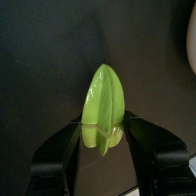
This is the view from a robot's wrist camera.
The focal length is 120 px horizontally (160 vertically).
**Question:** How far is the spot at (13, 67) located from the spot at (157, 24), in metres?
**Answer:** 0.180 metres

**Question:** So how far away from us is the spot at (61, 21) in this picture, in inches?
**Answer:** 5.3 inches

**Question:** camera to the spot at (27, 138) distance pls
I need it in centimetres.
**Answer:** 18.2 centimetres

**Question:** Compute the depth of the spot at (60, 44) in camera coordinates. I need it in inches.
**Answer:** 5.6 inches

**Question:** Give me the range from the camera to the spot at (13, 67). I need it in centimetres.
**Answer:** 14.4 centimetres

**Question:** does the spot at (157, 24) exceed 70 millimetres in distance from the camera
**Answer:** yep

